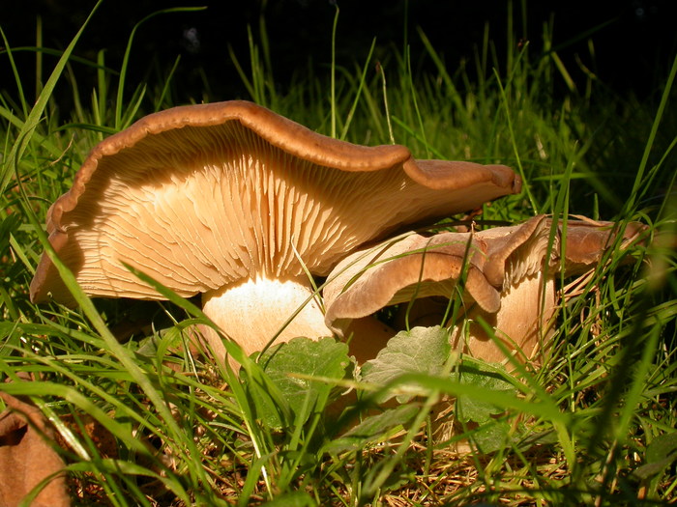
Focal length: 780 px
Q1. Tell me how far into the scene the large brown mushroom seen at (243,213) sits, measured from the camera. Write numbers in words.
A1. twenty-two centimetres

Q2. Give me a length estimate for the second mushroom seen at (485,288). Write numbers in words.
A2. nine centimetres

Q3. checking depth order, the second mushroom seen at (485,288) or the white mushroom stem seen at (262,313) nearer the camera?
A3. the second mushroom

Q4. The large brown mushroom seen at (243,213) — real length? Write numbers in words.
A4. thirteen centimetres

